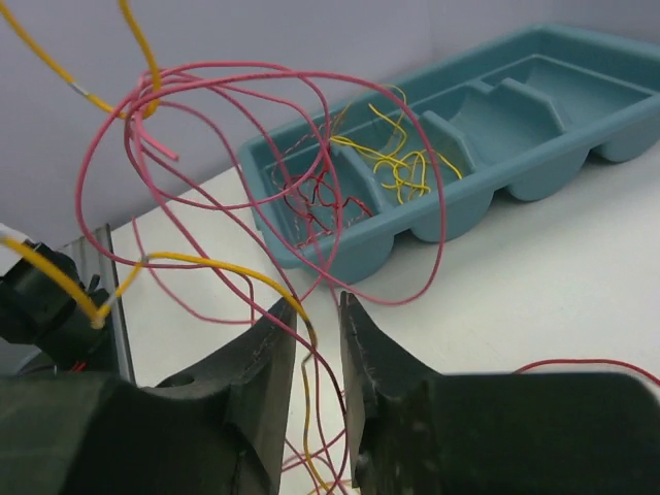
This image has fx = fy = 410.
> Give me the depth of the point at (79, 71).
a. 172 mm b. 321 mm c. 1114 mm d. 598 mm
d. 598 mm
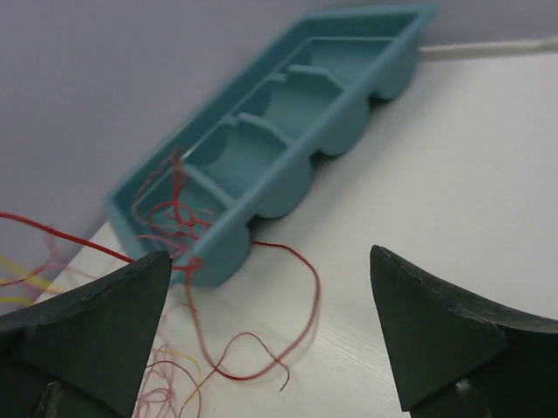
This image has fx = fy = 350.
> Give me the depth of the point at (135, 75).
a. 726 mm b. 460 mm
a. 726 mm
